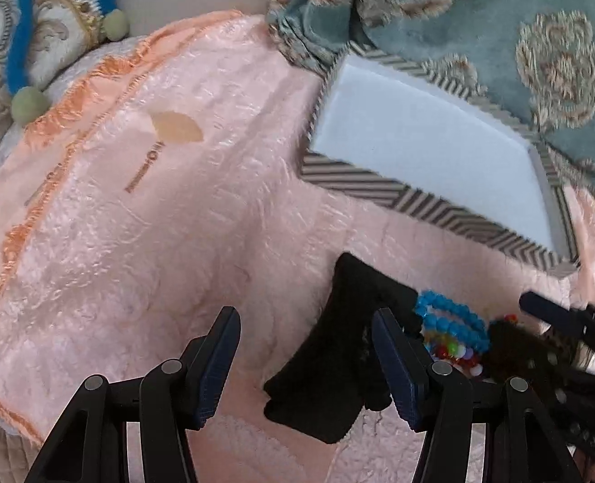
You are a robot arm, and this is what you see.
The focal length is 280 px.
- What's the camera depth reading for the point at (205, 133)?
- around 23.7 cm
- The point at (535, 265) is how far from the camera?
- around 21.5 cm
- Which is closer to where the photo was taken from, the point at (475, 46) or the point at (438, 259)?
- the point at (438, 259)
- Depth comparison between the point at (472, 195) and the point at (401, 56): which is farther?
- the point at (401, 56)
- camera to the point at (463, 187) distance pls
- around 24.5 cm
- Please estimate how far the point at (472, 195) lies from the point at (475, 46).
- around 25.4 cm
